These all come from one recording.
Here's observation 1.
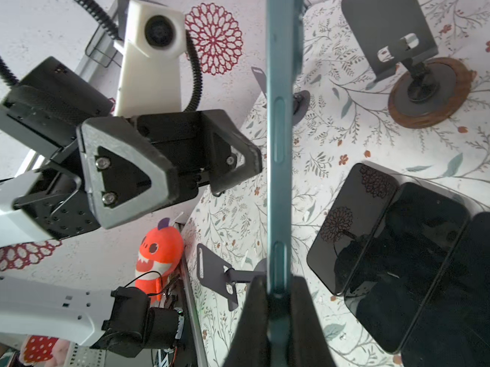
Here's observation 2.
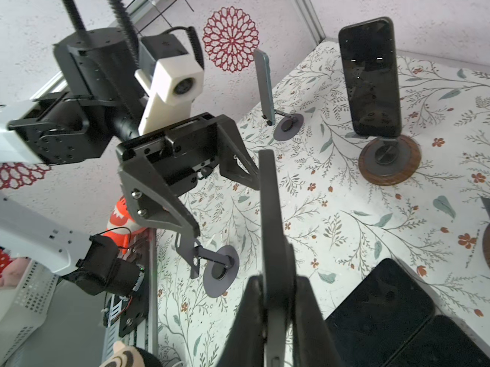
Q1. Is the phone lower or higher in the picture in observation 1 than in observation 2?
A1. Lower.

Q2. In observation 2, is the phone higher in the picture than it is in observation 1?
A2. Yes.

